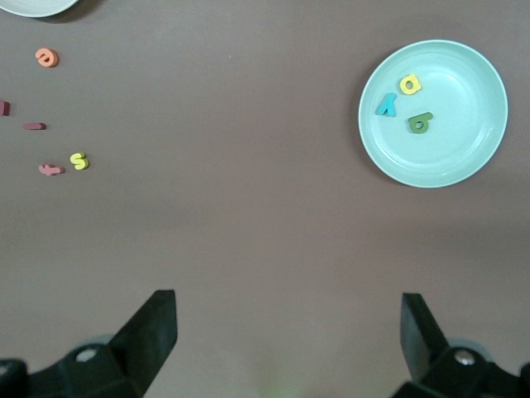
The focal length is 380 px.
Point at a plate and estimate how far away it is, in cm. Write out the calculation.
Location: (430, 135)
Edge pixels: (359, 113), (507, 113)
Span in the image = 507 - 359 = 148 px
Physical span ≈ 19.7 cm
Depth = focal length × physical span / span in the image = 380 × 19.7 / 148 = 50.6 cm
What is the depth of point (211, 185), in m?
0.581
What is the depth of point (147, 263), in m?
0.618
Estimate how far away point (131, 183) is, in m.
0.588
